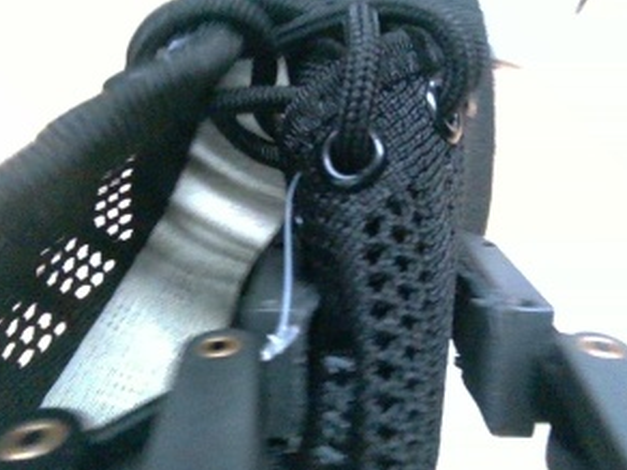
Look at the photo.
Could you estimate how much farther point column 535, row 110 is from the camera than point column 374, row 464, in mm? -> 107
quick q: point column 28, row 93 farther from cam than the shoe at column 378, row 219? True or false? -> true
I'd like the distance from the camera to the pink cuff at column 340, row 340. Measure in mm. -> not in this picture
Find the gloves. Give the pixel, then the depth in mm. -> can't see any gloves
